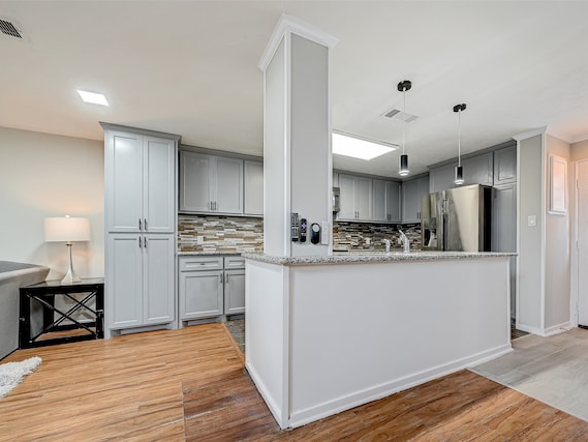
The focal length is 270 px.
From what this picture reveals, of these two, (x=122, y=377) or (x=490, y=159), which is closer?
(x=122, y=377)

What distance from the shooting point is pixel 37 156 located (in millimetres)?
3381

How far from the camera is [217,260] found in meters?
3.60

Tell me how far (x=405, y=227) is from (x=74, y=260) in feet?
18.0

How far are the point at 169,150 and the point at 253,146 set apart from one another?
1.06m

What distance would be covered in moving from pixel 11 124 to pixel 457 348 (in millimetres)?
5098

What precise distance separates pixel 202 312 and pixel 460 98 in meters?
3.68

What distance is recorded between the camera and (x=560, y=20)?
150 centimetres

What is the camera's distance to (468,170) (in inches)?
152

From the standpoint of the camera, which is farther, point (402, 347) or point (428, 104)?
point (428, 104)

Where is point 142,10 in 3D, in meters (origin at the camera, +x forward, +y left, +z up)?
(1.57, 0.86, 1.19)

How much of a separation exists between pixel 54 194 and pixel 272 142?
3.22 m

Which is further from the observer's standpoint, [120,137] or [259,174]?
[259,174]

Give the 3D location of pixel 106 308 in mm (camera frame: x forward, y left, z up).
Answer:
(3047, 2043, -964)

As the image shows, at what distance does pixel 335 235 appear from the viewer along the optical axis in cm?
521

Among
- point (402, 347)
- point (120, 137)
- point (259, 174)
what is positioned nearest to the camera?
point (402, 347)

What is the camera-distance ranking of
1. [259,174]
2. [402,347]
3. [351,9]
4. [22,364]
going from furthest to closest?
[259,174] > [22,364] > [402,347] > [351,9]

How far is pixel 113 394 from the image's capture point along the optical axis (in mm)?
1925

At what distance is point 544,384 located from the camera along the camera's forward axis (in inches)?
74.7

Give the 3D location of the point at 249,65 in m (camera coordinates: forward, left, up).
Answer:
(2.02, 0.32, 1.15)

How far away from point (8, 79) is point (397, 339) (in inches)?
142

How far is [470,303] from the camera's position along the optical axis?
2216mm

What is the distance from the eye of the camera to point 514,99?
2.38m
